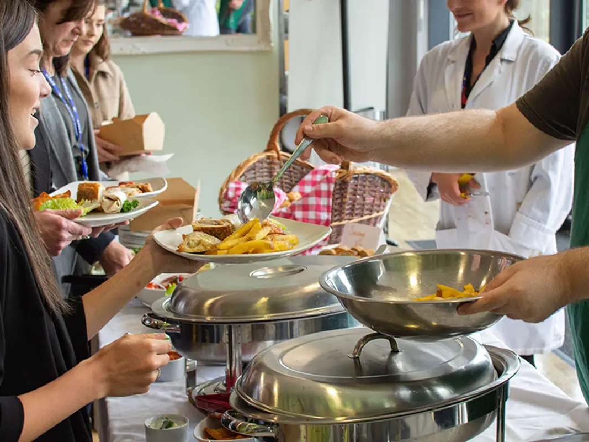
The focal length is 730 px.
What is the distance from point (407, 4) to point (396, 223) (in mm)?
2941

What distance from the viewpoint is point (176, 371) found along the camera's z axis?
4.49 ft

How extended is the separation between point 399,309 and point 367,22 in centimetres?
384

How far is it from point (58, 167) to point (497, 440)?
1.58m

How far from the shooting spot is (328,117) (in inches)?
54.8

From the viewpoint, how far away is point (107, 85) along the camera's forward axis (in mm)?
3280

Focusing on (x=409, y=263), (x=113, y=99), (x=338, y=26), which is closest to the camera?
(x=409, y=263)

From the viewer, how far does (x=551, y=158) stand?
2.29m

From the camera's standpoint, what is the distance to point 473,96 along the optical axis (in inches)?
97.1

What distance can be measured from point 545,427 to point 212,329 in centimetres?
53

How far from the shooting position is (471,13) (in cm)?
235

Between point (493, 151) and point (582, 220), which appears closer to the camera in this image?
point (582, 220)

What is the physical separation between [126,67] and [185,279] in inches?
128

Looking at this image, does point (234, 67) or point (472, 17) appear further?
point (234, 67)

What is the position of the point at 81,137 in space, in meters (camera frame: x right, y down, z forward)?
(-0.68, -0.27, 2.34)

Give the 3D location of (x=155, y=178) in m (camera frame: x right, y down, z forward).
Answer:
(-0.41, -0.13, 2.17)

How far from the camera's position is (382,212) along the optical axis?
2259 millimetres

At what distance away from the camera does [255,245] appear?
127cm

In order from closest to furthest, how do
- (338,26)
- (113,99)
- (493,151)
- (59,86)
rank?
(493,151) < (59,86) < (113,99) < (338,26)

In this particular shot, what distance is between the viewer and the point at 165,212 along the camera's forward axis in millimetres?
2161

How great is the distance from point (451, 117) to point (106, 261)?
1150mm

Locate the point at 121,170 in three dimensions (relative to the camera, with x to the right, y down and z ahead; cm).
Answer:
(-63, -18, 265)

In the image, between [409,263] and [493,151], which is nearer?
[409,263]
